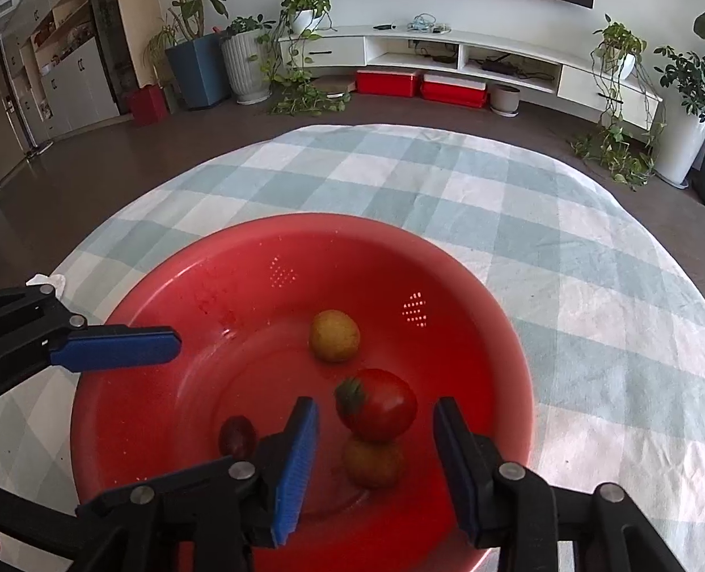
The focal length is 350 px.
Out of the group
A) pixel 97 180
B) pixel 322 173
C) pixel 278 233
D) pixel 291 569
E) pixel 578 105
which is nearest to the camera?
pixel 291 569

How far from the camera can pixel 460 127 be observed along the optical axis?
1.486m

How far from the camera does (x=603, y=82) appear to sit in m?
1.081

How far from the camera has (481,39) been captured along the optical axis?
1.367 m

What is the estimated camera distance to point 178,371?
0.171 m

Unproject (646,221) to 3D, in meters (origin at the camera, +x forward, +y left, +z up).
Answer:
(0.999, -1.152, 0.292)

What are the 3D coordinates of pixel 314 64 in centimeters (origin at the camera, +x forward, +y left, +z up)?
(165.5, 22.8, 124.0)

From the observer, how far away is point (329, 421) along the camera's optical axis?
0.165 metres

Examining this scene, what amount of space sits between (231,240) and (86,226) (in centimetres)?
173.4

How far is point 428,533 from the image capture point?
0.094 m

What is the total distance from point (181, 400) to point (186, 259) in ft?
0.251

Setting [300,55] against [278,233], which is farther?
[300,55]

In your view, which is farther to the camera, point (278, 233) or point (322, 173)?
point (322, 173)

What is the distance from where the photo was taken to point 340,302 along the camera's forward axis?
19.5 centimetres

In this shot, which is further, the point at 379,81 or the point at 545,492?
the point at 379,81

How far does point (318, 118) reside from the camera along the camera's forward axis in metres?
1.655

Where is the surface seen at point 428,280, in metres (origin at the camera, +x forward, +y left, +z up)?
(0.162, -0.036, 0.003)

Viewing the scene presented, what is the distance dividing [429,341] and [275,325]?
0.300 feet

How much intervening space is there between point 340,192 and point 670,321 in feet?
0.982

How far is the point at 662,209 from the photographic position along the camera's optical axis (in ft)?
3.448

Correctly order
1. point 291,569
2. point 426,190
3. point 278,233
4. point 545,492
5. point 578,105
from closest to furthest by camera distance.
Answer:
1. point 545,492
2. point 291,569
3. point 278,233
4. point 426,190
5. point 578,105

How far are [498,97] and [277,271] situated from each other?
1855mm

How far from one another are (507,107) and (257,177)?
5.709 ft
